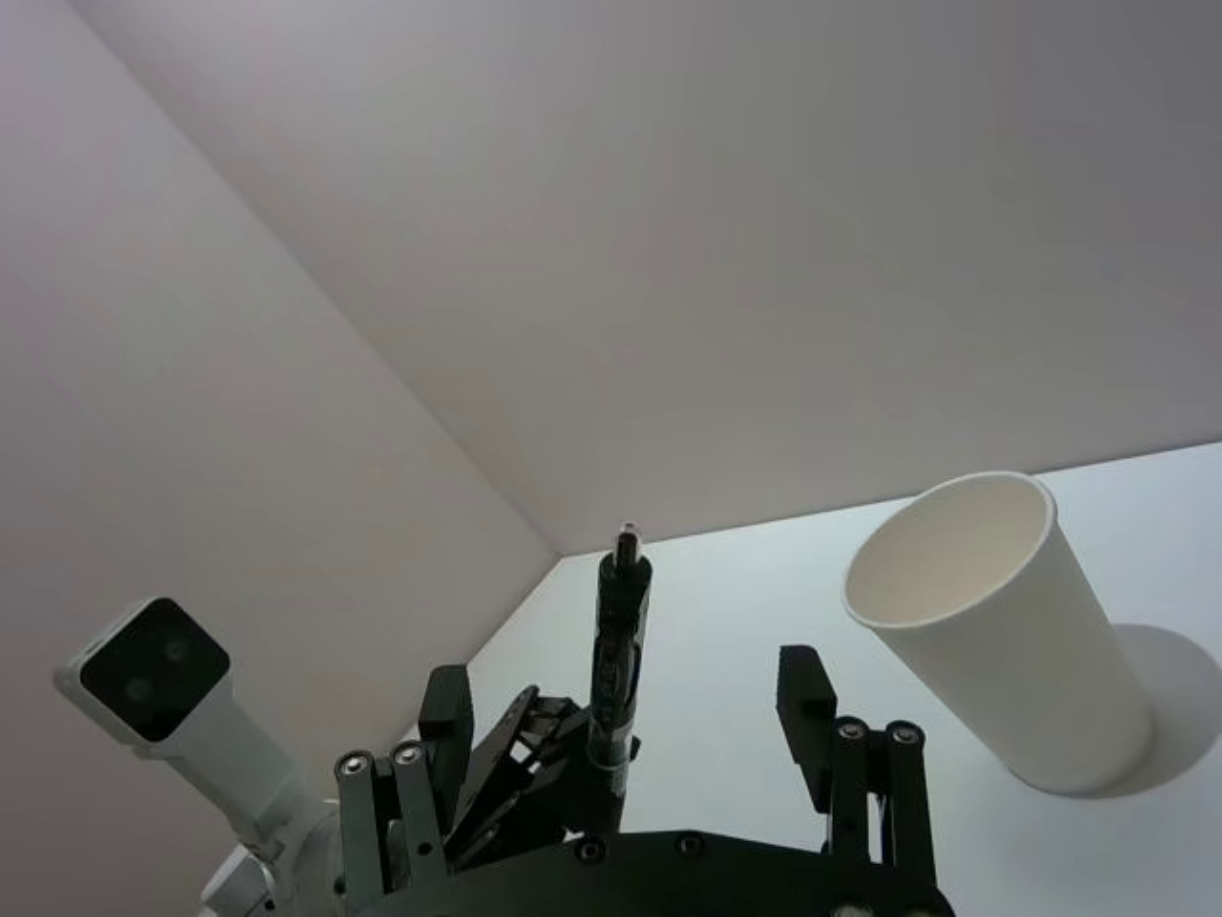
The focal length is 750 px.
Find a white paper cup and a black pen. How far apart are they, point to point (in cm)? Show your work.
White paper cup: at (1005, 640), depth ≈ 26.6 cm
Black pen: at (613, 629), depth ≈ 16.6 cm
Offset across the image ≈ 14.3 cm
Depth offset = 26.6 − 16.6 = 10.0 cm
Total distance = √(offset across the image² + depth offset²) = √(14.3² + 10.0²) = 17.4 cm
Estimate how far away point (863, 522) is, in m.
0.577
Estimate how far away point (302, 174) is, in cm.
73.8
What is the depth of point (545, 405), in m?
0.776
